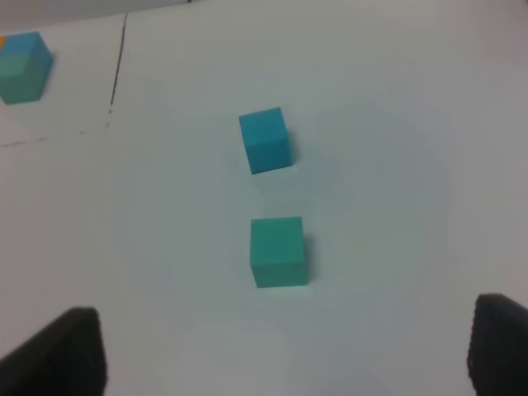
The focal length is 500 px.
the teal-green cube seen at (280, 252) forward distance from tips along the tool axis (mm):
231
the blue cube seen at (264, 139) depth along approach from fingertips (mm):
330
